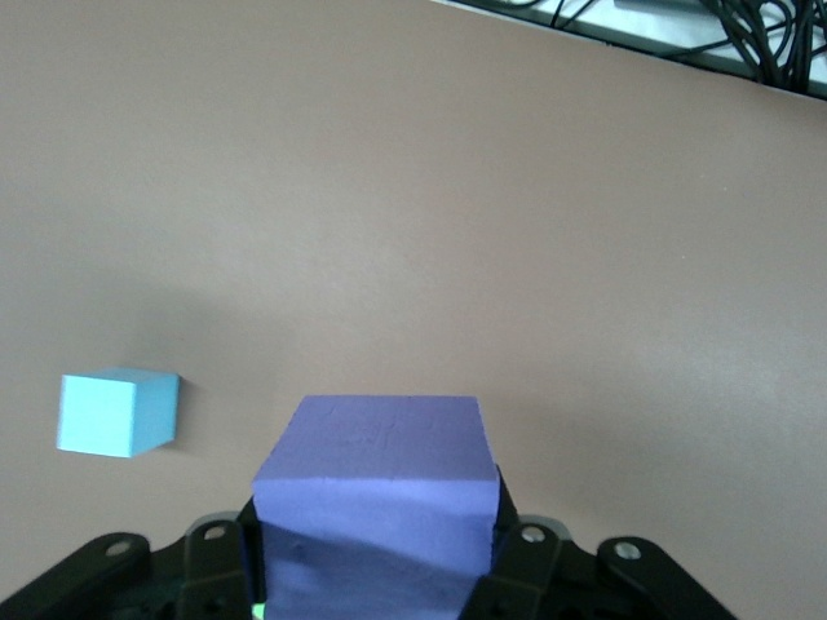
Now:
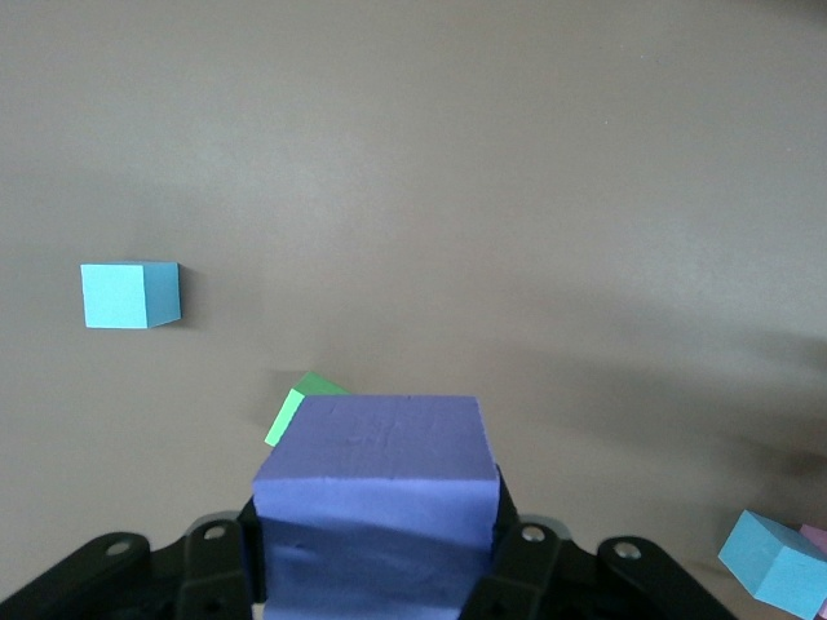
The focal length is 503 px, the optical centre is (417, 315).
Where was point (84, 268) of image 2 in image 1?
[69, 379]
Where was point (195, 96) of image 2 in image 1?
[220, 194]
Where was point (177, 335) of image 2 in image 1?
[166, 460]
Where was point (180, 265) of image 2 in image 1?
[180, 377]
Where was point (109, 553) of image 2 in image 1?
on the gripper
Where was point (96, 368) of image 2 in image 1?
[68, 489]
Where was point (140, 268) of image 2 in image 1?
[132, 383]
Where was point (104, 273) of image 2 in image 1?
[90, 386]
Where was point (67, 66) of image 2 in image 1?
[90, 157]
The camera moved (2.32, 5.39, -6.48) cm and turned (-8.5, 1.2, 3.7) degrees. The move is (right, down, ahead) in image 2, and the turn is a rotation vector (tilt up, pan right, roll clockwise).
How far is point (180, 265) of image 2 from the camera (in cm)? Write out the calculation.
In image 1: (180, 377)
Lens distortion: small
Corrected for the turn = (180, 377) rotated by (8.5, -1.2, -3.7) degrees = (171, 318)
Parallax in y = 318 - 265 = 53 px
Pixels from centre = 318 - 315 = 3 px
Depth = (focal length * move down - pixels from centre * move ahead) / parallax = (503 * 5.39 - 3 * (-6.48)) / 53 = (2711.17 - (-19.44)) / 53 = 2730.61 / 53 = 51.5 cm
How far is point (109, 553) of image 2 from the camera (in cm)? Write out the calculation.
In image 1: it moves with the camera, so can't triangulate
Estimated depth: about 10.3 cm
